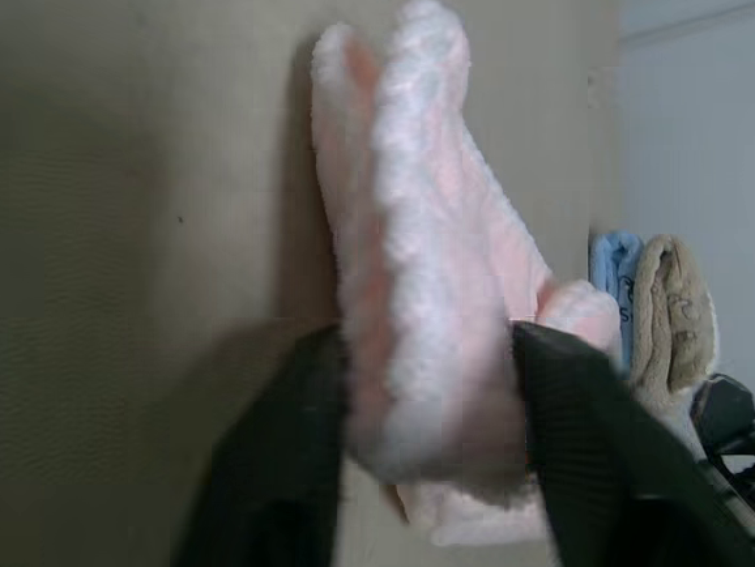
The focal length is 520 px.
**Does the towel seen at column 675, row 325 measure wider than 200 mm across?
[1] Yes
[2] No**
[2]

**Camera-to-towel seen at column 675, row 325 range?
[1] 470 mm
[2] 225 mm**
[1]

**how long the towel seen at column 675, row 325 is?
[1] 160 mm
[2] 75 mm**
[1]

